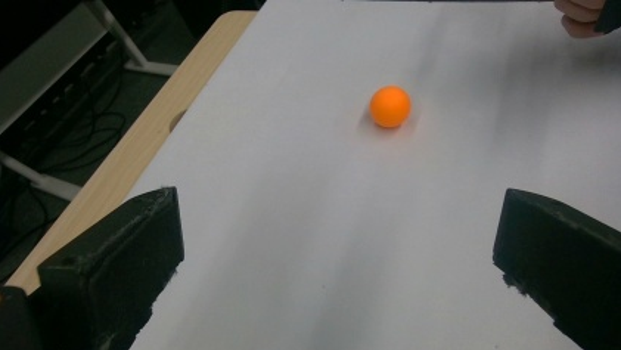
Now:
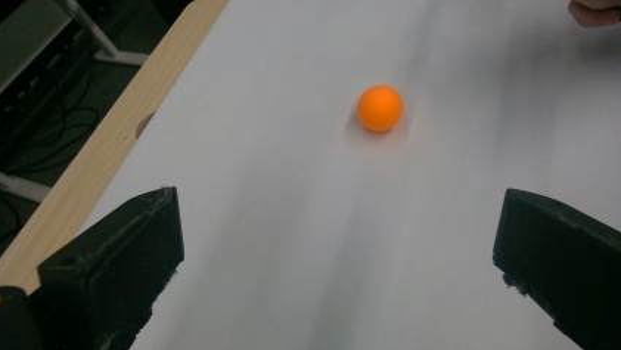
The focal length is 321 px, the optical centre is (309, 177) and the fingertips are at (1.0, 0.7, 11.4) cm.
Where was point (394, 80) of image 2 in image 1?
[404, 82]
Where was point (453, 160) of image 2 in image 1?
[455, 154]
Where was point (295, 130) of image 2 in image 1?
[313, 127]
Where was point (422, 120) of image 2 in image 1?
[429, 117]
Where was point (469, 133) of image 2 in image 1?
[471, 131]
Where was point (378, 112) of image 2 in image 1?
[388, 110]
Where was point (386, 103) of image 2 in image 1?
[395, 101]
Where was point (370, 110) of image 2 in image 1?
[382, 107]
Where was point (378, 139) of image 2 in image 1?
[388, 135]
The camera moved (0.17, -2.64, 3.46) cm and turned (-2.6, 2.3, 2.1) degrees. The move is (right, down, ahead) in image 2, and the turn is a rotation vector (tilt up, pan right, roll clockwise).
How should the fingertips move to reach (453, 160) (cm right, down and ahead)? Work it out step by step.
In image 1: (455, 154)
Lens distortion: small
Without the rotation = (455, 154) rotated by (2.6, -2.3, -2.1) degrees = (439, 135)
Disparity in y = 135 − 160 = -25 px
Pixels from centre = 135 − 177 = -42 px
Depth = (focal length × move down − pixels from centre × move ahead) / disparity = (321 × (-2.64) − (-42) × 3.46) / (-25) = (-847.44 − (-145.32)) / (-25) = -702.12 / (-25) = 28.1 cm
Right of the camera = (x − centre x) × depth / focal length = (453 − 309) × 28.1 / 321 = 12.6 cm
Down from the camera = (y − centre y) × depth / focal length = (160 − 177) × 28.1 / 321 = -1.5 cm
Offset = (right, down, depth) − fingertips = (12.6, -1.5, 28.1) − (1.0, 0.7, 11.4) = (11.6, -2.2, 16.7) cm
Between the fingers? no
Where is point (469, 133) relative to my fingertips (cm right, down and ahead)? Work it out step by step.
In image 1: (471, 131)
Lens distortion: small
Without the rotation = (471, 131) rotated by (2.6, -2.3, -2.1) degrees = (454, 111)
Disparity in y = 111 − 133 = -22 px
Pixels from centre = 111 − 177 = -66 px
Depth = (focal length × move down − pixels from centre × move ahead) / disparity = (321 × (-2.64) − (-66) × 3.46) / (-22) = (-847.44 − (-228.36)) / (-22) = -619.08 / (-22) = 28.1 cm
Right of the camera = (x − centre x) × depth / focal length = (469 − 309) × 28.1 / 321 = 14.0 cm
Down from the camera = (y − centre y) × depth / focal length = (133 − 177) × 28.1 / 321 = -3.9 cm
Offset = (right, down, depth) − fingertips = (14.0, -3.9, 28.1) − (1.0, 0.7, 11.4) = (13.0, -4.6, 16.7) cm
Between the fingers? no
